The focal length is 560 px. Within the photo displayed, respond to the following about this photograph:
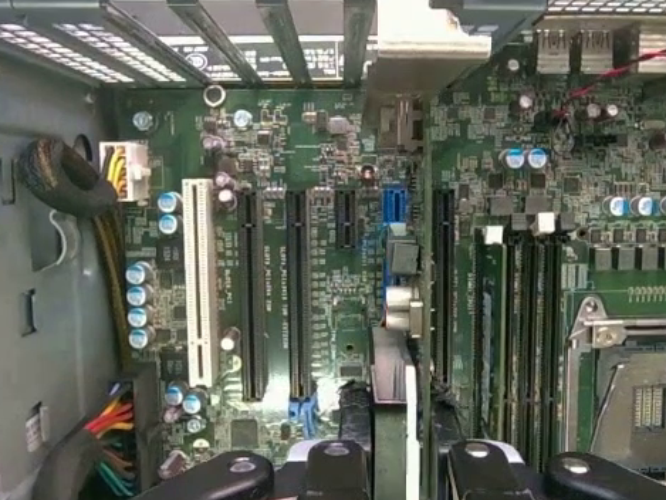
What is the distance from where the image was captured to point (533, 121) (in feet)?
0.760

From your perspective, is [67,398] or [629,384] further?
[629,384]

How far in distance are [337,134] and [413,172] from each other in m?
0.036

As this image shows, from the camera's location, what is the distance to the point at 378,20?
0.135 meters

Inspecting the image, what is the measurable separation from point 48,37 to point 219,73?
0.224 ft

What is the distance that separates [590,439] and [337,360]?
120 millimetres

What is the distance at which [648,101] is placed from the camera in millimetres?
231

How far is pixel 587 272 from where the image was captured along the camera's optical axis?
0.787ft

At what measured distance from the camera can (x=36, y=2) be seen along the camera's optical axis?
0.127 m

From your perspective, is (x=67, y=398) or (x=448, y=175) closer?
(x=67, y=398)

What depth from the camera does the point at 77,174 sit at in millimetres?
197

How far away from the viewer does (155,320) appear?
0.245m

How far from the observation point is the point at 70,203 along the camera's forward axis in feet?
0.595

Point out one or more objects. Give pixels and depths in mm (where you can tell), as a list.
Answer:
- bare CPU socket (651, 402): 245 mm
- gpu (395, 431)
- motherboard (296, 166): 238 mm

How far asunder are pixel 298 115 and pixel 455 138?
6.7 cm

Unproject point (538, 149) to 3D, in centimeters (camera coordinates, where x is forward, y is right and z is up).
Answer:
(22.6, 8.5, 4.2)

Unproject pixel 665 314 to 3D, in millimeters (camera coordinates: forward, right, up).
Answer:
(242, 149, -29)

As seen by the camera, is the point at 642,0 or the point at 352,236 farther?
the point at 352,236
